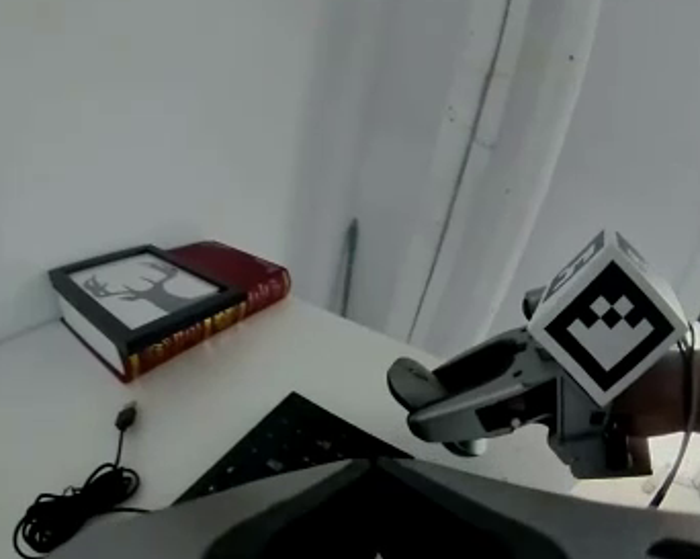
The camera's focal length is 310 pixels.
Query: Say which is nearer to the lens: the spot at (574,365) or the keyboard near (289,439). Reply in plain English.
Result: Of the two, the spot at (574,365) and the keyboard near (289,439), the one nearest the camera is the spot at (574,365).
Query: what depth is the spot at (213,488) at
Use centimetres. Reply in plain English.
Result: The spot at (213,488) is at a depth of 16.9 cm.
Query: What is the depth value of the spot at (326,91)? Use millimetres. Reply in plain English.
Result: The distance from the camera to the spot at (326,91) is 640 mm.
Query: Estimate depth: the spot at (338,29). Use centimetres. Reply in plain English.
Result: Measured from the camera, the spot at (338,29) is 58.5 cm away.
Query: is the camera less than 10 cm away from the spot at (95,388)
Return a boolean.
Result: False
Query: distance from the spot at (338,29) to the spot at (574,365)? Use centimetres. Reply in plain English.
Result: A straight line from the spot at (338,29) to the spot at (574,365) would be 75.8 cm long.
